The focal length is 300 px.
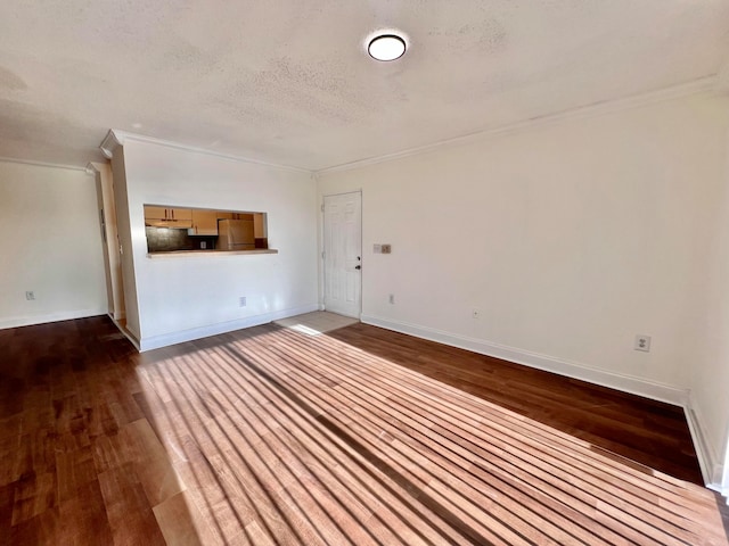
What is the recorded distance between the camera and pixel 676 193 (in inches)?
89.3

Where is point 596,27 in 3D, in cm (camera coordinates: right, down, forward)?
(121, -128, 156)

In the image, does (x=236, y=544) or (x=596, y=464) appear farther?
(x=596, y=464)

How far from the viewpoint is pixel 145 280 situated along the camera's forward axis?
3420 mm

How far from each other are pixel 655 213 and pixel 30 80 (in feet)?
15.2

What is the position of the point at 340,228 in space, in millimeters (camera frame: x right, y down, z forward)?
(-398, -731, 4875)

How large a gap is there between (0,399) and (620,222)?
529 cm

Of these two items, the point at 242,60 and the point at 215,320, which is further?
the point at 215,320

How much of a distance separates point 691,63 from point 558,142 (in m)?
0.90

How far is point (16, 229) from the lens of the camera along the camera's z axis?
4.23m

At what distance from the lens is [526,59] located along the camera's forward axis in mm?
1856

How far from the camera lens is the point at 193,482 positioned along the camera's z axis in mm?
1622

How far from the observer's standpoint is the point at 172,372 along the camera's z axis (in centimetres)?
291

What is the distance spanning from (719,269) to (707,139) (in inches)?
37.7

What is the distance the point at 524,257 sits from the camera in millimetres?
3008

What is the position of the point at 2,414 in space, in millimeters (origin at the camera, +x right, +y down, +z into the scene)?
(-2698, 1058, 2238)

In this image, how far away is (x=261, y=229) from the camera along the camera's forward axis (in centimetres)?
479

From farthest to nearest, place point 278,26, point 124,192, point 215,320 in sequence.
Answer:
1. point 215,320
2. point 124,192
3. point 278,26

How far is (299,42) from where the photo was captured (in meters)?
1.69

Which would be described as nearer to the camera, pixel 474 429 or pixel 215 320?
pixel 474 429

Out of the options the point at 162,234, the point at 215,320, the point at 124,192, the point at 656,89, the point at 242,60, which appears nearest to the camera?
the point at 242,60

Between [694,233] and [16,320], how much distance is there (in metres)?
7.82

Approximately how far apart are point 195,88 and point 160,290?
7.80 ft
